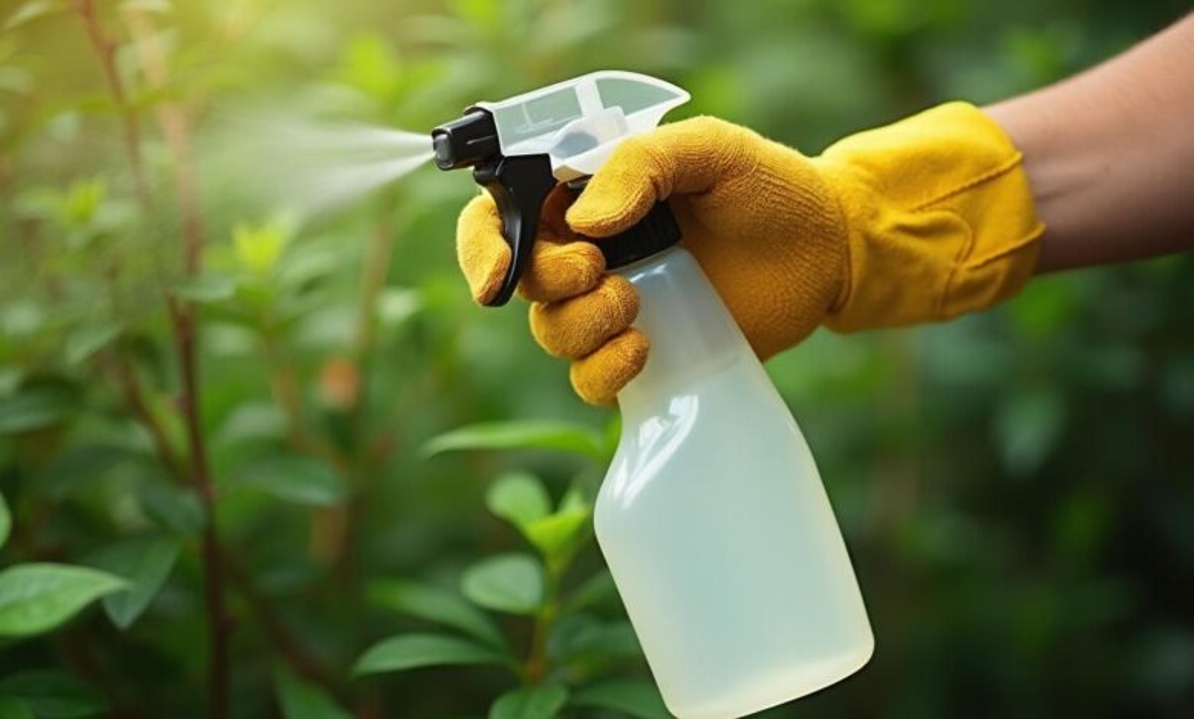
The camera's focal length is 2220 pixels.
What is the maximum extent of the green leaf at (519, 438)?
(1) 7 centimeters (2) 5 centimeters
1
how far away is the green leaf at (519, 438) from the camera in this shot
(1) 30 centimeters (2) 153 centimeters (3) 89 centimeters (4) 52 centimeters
3
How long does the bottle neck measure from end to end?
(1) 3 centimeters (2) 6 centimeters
2
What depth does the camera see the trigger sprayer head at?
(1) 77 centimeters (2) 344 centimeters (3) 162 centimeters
1
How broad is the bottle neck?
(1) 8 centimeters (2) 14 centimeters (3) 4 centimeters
3
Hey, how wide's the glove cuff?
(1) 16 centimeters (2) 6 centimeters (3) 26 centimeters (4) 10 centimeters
4
